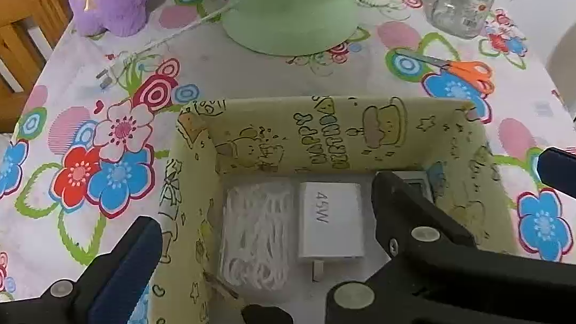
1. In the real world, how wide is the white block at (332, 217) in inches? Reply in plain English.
The white block at (332, 217): about 1.8 inches.
